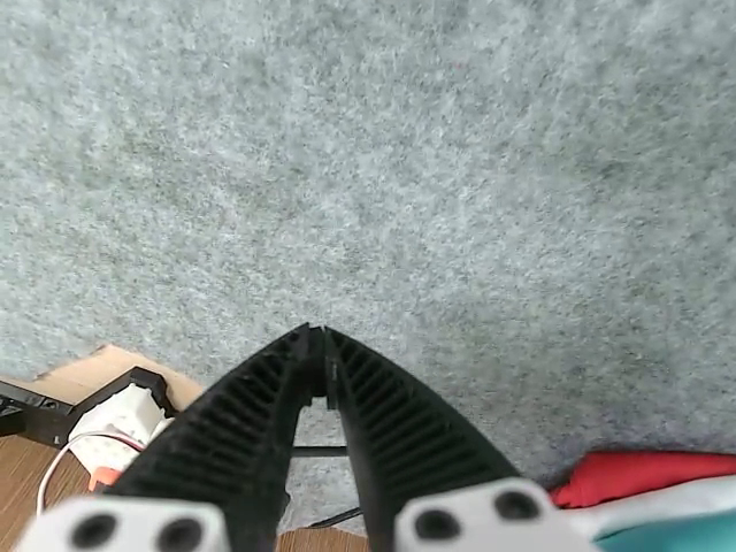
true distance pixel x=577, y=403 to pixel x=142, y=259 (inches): 7.8
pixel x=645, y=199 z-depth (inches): 6.7
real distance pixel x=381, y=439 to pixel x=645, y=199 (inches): 5.0
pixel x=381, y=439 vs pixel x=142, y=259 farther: pixel x=142, y=259
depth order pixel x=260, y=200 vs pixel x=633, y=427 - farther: pixel x=633, y=427
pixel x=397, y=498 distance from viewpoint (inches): 3.2
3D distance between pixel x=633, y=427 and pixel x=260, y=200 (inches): 7.4
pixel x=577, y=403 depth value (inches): 9.0
